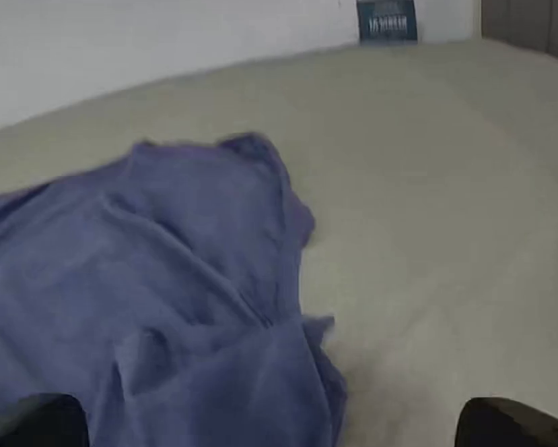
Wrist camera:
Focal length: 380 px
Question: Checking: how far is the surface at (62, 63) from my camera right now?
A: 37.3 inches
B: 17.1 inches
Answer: A

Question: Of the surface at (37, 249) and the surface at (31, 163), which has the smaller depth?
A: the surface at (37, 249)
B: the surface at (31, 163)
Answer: A

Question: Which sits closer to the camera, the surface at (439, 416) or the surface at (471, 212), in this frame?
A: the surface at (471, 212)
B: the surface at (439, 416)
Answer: B

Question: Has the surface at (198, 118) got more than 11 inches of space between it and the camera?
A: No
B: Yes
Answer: B

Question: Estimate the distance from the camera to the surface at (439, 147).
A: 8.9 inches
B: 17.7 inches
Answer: B

